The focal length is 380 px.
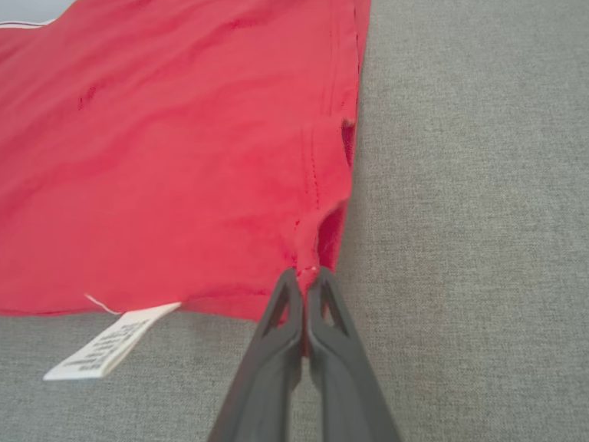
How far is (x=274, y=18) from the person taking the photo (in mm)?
295

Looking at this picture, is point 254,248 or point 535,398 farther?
point 254,248

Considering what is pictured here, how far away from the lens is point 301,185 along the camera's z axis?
203 mm

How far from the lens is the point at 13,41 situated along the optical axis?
34.5cm

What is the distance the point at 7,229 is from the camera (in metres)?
0.23

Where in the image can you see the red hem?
[317, 224]

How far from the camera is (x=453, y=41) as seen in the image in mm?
251

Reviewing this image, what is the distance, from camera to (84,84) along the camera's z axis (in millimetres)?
288

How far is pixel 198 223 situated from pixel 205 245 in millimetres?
15

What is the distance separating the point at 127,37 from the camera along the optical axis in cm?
31.4

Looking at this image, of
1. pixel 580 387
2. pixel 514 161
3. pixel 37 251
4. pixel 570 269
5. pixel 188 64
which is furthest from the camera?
pixel 188 64

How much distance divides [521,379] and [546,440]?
24 mm

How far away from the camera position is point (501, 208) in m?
0.18

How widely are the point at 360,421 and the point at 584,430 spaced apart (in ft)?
0.43

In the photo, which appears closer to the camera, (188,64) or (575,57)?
(575,57)

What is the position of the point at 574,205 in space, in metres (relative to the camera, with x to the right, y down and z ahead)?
(0.135, -0.008, 0.173)

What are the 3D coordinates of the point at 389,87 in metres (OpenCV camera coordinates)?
(0.058, -0.080, 0.235)

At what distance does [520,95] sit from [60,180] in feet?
0.92
